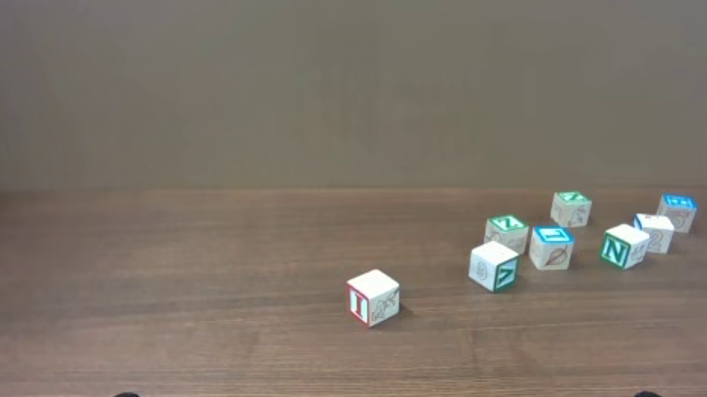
Prompt: If the wrist turned the camera toward the blue-faced cube at (549, 252), would it be turning right or left?
(A) left
(B) right
Response: B

Prompt: Of the two sideways gaps around the blue-faced cube at (549, 252), is the gap to the left border the smaller one?
(A) yes
(B) no
Response: B

